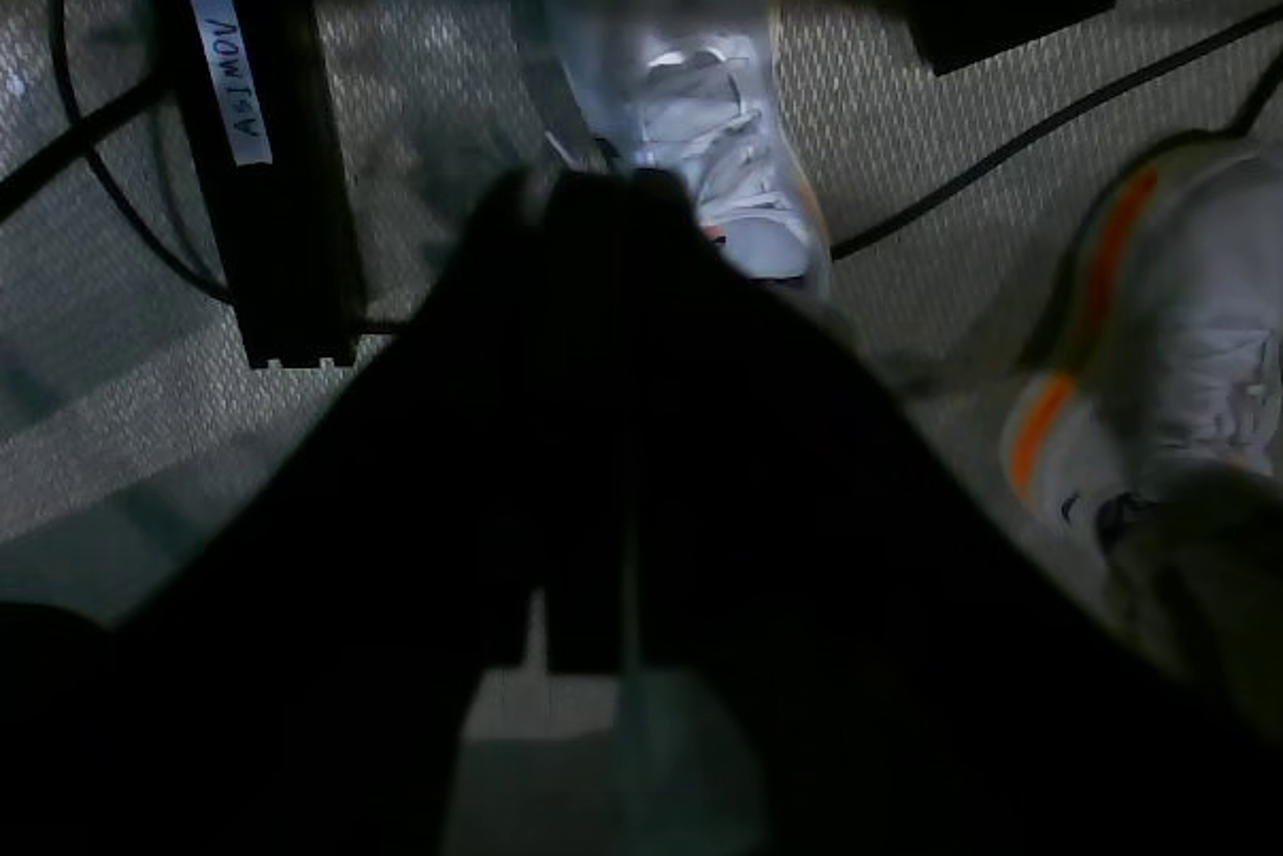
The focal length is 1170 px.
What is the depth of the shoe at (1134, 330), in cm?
62.5
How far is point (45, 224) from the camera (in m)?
0.556
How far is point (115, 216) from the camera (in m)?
0.556
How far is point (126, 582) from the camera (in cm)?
69.0
